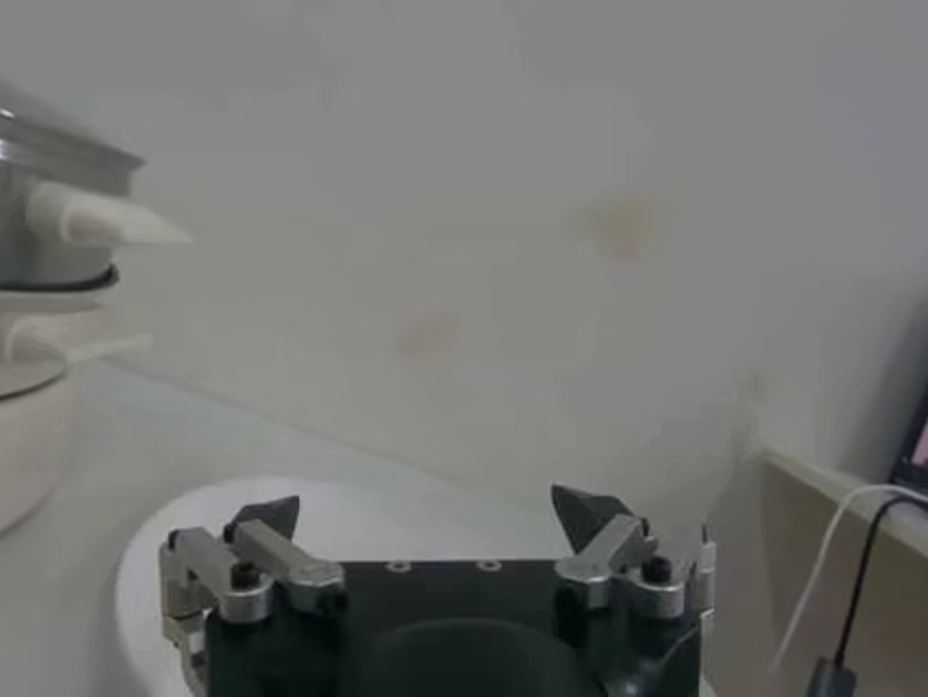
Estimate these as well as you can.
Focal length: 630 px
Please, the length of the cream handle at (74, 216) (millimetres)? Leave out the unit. 77
